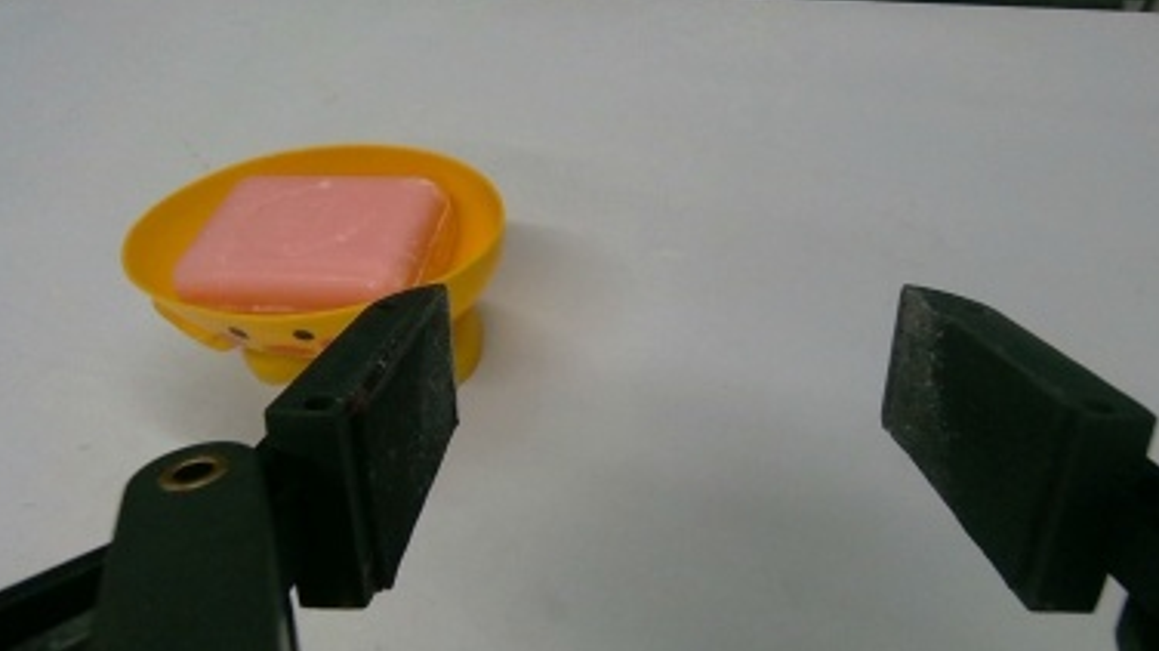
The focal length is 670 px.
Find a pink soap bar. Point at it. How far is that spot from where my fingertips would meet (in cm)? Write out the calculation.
Where the fingertips would meet: pixel (668, 344), depth ≈ 11.2 cm
Pink soap bar: pixel (315, 242), depth ≈ 20.4 cm
Forward = object depth - fingertip depth = 20.4 - 11.2 = 9.2 cm
Right of the fingertips ≈ -10.0 cm
Down from the fingertips ≈ -2.6 cm
Distance = sqrt(forward^2 + right^2 + down^2) = sqrt(9.2^2 + (-10.0)^2 + (-2.6)^2) = 13.8 cm
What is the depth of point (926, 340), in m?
0.091
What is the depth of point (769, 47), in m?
0.336
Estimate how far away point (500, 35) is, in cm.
37.3
